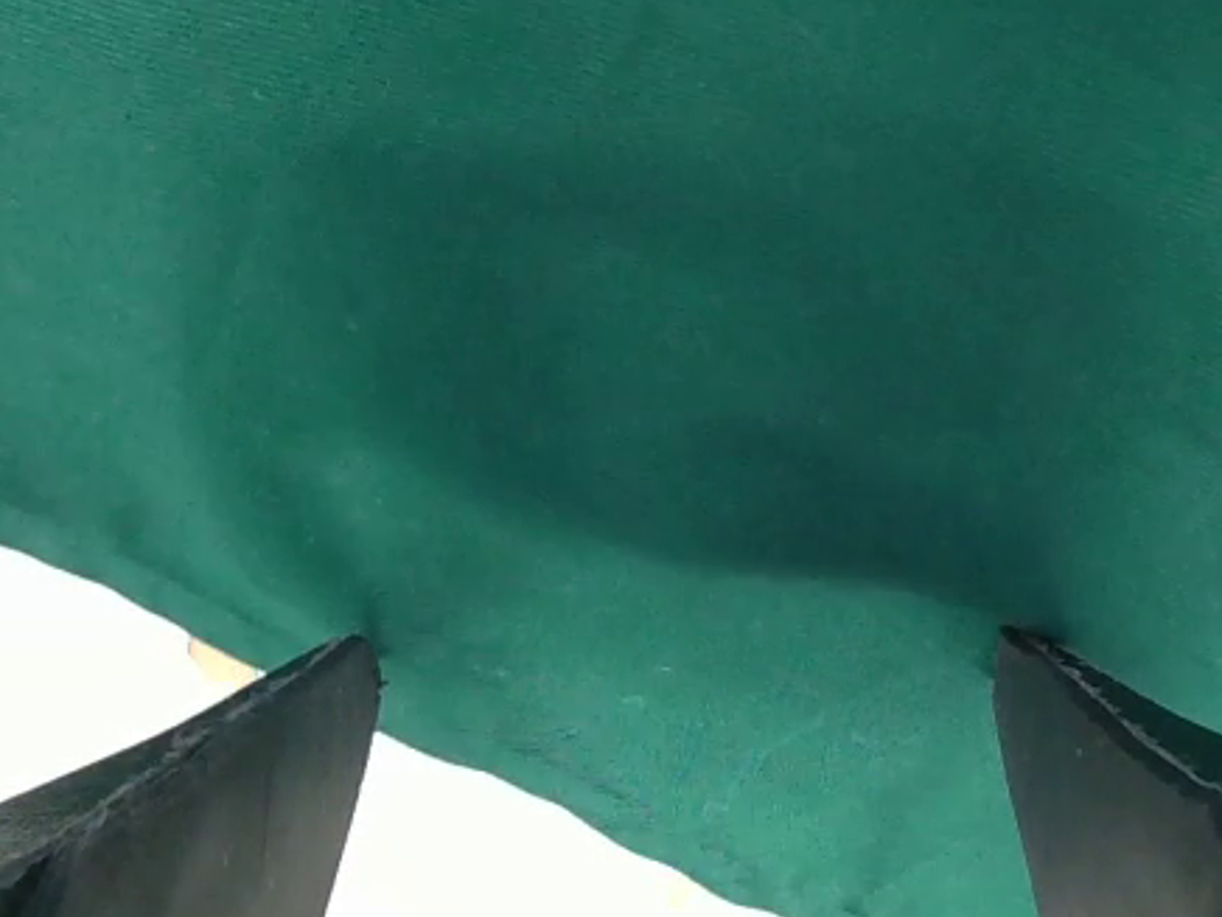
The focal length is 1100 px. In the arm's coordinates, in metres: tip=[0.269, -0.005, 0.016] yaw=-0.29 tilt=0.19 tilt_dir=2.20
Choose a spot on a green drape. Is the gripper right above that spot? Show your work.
Green drape: at (758, 206)
Where the gripper would land: (687, 641)
Gap right in the picture ≈ 0.008 m
Gap up in the picture ≈ 0.065 m
Picture right, in the arm's axes = (cos(yaw), sin(yaw)) = (cos(-0.29), sin(-0.29)) = (0.958, -0.286)
Picture up, in the arm's axes = (-sin(yaw), cos(yaw)) = (0.286, 0.958)
Move = gap right × picture right + gap up × picture up = 0.008 × (0.958, -0.286) + 0.065 × (0.286, 0.958) = (0.026, 0.060) m
Target = tip + move = (0.269, -0.005) + (0.026, 0.060) = (0.295, 0.055) m
Length of the move = √(0.026² + 0.060²) = 0.065 m
Lined up (within 0.02 m)? 0.065 ≥ 0.02, so no
